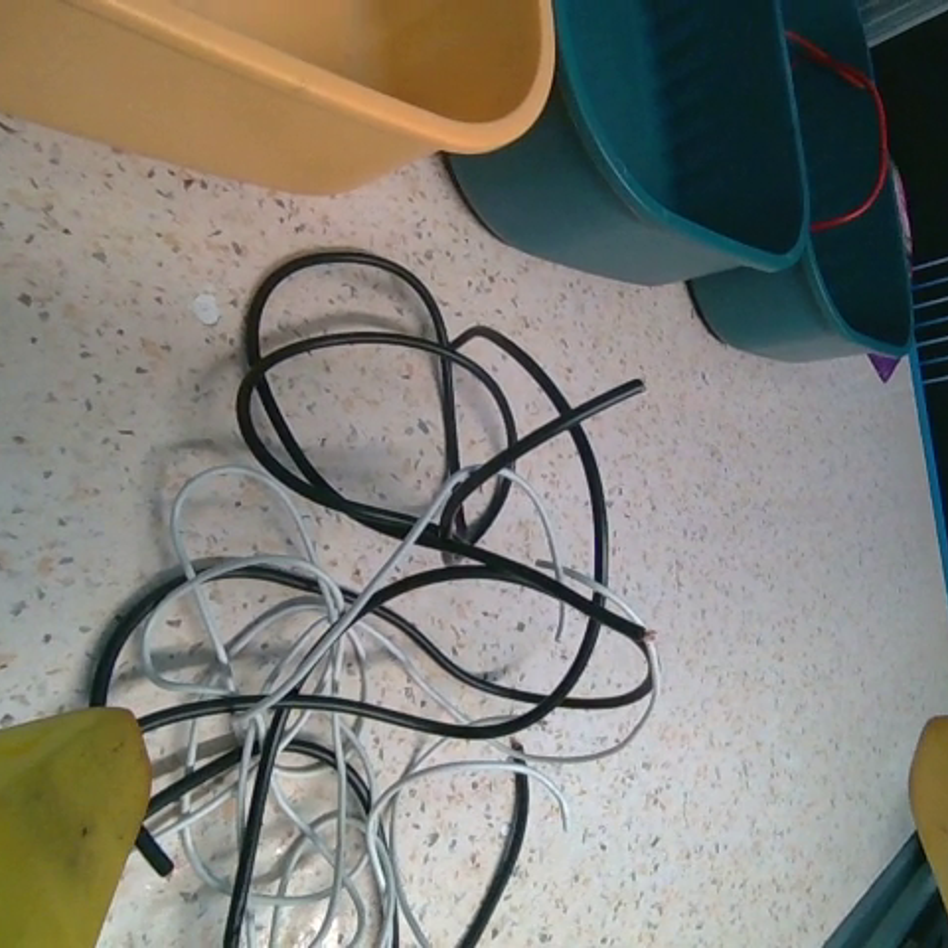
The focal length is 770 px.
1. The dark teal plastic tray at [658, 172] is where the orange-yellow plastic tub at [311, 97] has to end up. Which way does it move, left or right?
right
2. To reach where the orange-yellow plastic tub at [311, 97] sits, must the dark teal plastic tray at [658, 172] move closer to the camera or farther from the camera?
closer
